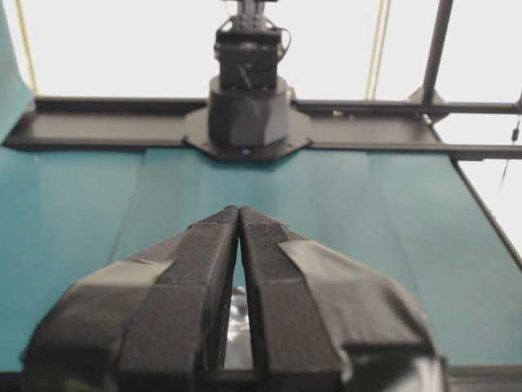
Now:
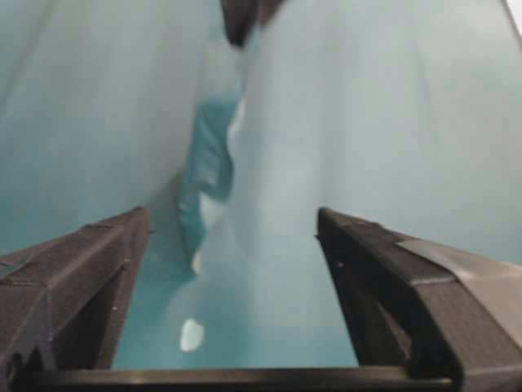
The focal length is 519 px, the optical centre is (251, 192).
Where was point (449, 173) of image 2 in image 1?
[432, 315]
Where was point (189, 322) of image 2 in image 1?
out of view
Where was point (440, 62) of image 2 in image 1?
[411, 231]
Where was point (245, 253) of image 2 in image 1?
out of view
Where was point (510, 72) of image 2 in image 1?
[471, 227]
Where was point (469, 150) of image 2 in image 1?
[446, 295]
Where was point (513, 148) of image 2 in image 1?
[483, 286]
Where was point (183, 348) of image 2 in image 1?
out of view
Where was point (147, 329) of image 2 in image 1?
out of view
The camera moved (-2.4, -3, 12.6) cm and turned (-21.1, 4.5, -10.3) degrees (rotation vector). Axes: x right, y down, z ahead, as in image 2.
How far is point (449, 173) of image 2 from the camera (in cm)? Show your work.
In image 1: (432, 315)
Lens distortion: small
With the camera's turn undone = (432, 315) rotated by (21.1, -4.5, 10.3) degrees = (376, 147)
Parallax in x = 376 − 449 = -73 px
Pixels from centre = 376 − 251 = 125 px
Depth = (focal length × move right − pixels from centre × move ahead) / parallax = (519 × (-2.4) − 125 × 12.6) / (-73) = (-1245.6 − 1575) / (-73) = -2820.6 / (-73) = 38.6 cm
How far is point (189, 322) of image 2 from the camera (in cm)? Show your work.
In image 1: out of view, so can't triangulate
Depth by eye ≈ 27.3 cm
